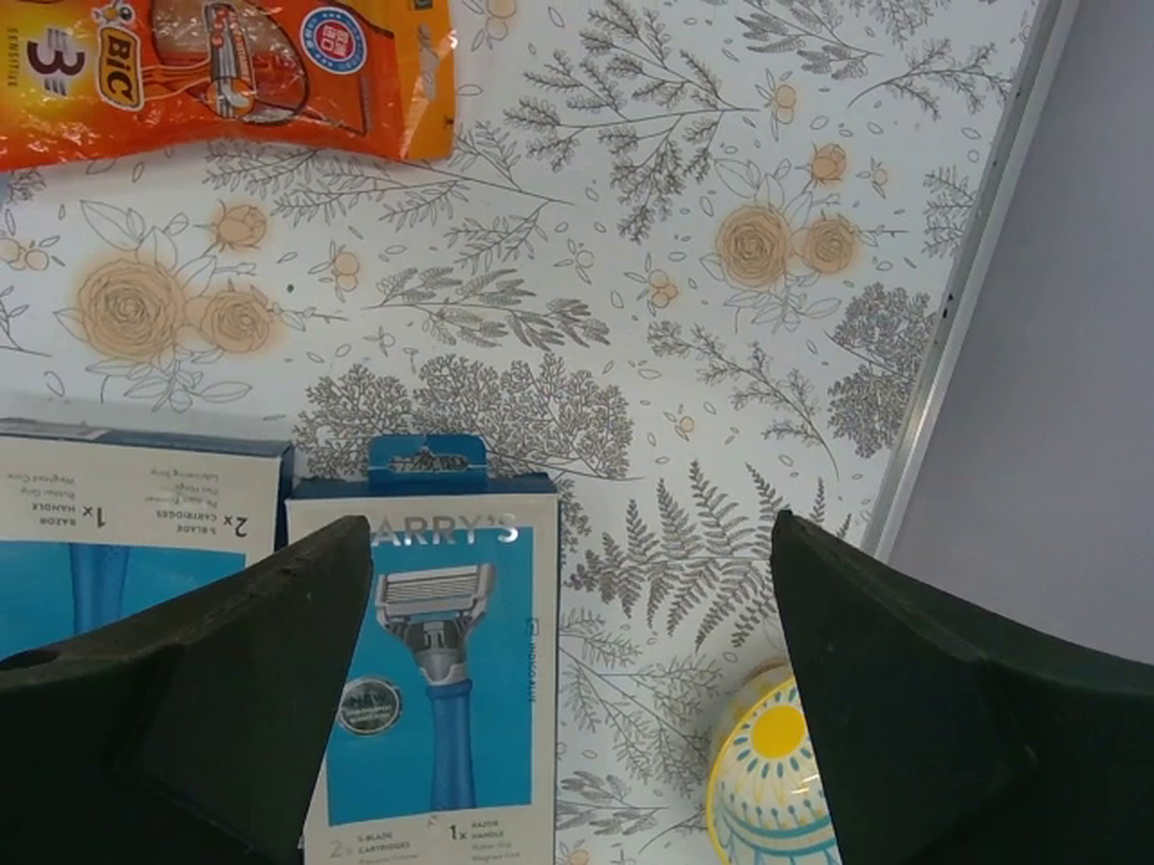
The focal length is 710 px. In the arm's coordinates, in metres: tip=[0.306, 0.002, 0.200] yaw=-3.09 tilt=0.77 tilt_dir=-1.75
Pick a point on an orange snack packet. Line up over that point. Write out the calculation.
Orange snack packet: pixel (217, 74)
Going straight down, the gripper lands at: (488, 432)
Offset right in the picture ≈ -0.103 m
Offset up in the picture ≈ 0.140 m
Picture right, in the arm's axes = (cos(yaw), sin(yaw)) = (cos(-3.09), sin(-3.09)) = (-0.999, -0.052)
Picture up, in the arm's axes = (-sin(yaw), cos(yaw)) = (0.052, -0.999)
Move = offset right * picture right + offset up * picture up = -0.103 * (-0.999, -0.052) + 0.140 * (0.052, -0.999) = (0.110, -0.135) m
Target = tip + move = (0.306, 0.002) + (0.110, -0.135) = (0.416, -0.133) m
Distance to move = sqrt(0.110^2 + (-0.135)^2) = 0.174 m
Lined up already (within 0.02 m)? 0.174 >= 0.02, so no
